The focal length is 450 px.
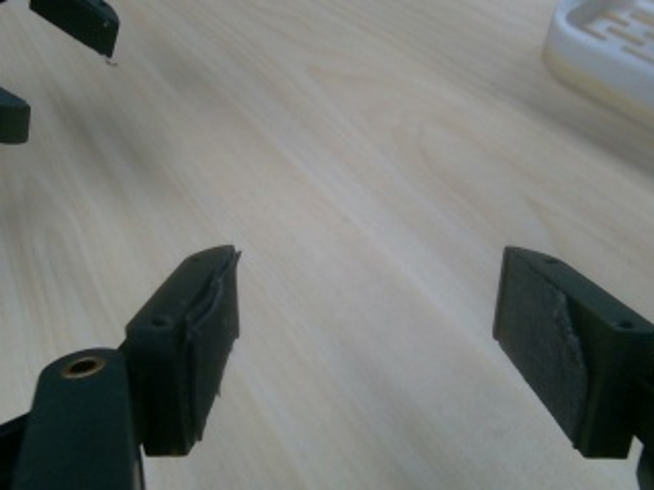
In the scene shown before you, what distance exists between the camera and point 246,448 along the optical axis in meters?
0.163

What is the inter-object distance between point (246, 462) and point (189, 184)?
0.466ft

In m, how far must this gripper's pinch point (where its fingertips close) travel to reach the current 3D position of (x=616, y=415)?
0.060

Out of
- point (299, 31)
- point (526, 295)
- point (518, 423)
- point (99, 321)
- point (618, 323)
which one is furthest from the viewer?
point (299, 31)

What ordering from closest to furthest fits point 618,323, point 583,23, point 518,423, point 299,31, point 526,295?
1. point 618,323
2. point 526,295
3. point 518,423
4. point 583,23
5. point 299,31

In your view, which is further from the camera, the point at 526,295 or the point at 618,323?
the point at 526,295

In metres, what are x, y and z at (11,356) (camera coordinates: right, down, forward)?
(-0.141, 0.050, 0.196)

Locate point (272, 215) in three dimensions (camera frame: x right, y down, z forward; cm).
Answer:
(-2.7, -1.5, 21.8)

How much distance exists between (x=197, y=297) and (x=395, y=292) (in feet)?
0.413

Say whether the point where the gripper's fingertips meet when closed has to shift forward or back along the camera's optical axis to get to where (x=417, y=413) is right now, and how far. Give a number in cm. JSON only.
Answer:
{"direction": "forward", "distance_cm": 4.9}

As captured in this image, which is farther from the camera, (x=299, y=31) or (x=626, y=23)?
(x=299, y=31)

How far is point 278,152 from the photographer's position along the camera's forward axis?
0.241 meters

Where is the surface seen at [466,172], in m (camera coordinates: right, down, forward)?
(0.068, -0.035, 0.217)

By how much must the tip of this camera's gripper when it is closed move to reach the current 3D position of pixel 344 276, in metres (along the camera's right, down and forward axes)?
(-0.001, 0.007, 0.083)

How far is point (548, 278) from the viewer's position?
84 millimetres

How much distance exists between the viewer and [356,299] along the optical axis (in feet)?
0.621

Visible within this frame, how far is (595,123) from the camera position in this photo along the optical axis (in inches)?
8.79

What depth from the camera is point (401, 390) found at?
16.7cm

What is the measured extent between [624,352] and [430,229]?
137mm

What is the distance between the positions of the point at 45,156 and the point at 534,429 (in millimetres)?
290

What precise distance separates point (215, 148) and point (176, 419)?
0.672 feet

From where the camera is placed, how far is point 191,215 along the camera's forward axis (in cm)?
22.5

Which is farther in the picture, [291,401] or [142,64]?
[142,64]

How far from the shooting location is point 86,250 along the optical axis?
22.2 centimetres

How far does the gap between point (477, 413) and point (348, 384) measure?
1.87 inches

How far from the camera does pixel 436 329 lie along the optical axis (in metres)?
0.178

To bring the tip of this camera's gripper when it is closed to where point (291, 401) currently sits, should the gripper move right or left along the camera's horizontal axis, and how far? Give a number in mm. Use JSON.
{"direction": "left", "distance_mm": 22}
